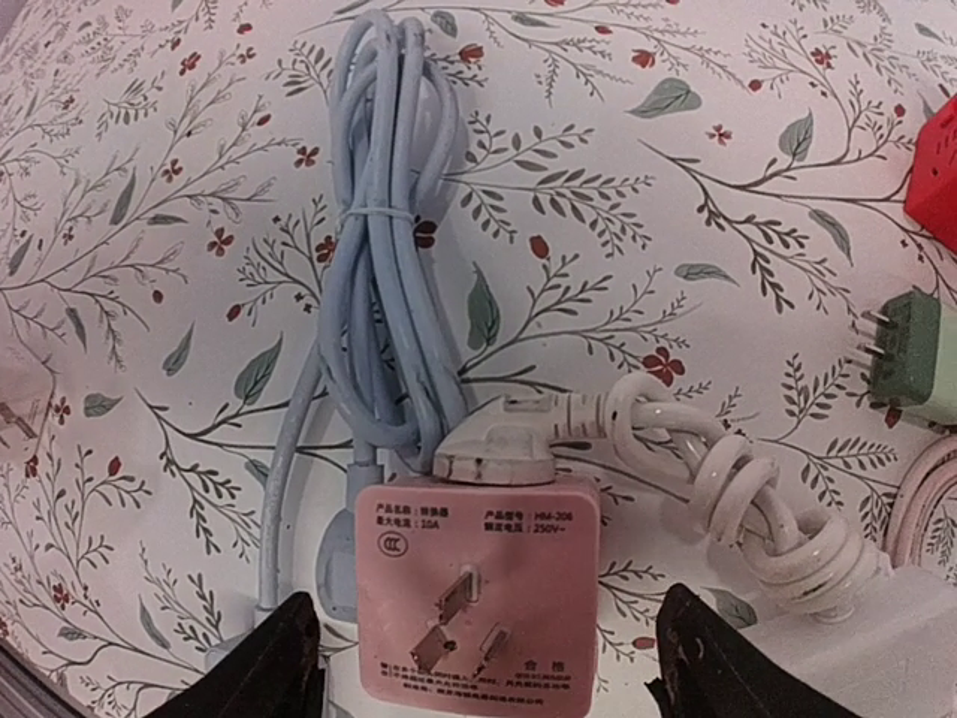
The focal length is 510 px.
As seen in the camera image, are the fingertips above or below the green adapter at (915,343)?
The fingertips appear below the green adapter at (915,343) in the camera image.

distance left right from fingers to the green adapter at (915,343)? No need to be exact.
Maybe 15 centimeters to the right.

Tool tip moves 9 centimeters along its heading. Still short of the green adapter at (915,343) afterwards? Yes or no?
No

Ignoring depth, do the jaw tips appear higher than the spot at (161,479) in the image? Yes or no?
No.

